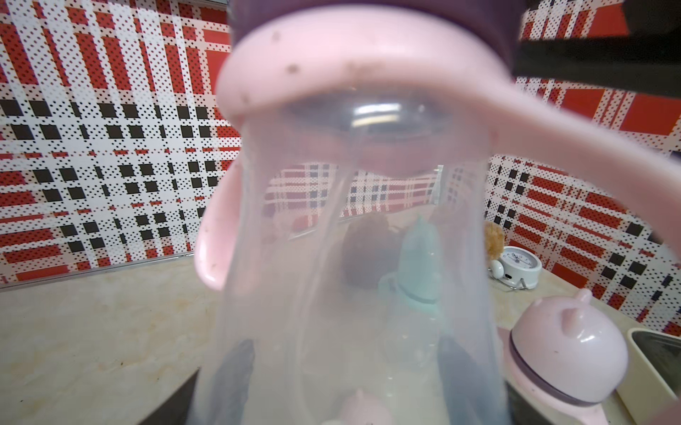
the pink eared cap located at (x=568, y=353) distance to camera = 18cm
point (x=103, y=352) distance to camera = 32cm
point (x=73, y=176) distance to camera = 42cm
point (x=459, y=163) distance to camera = 8cm
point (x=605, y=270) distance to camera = 53cm
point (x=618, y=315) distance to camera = 45cm
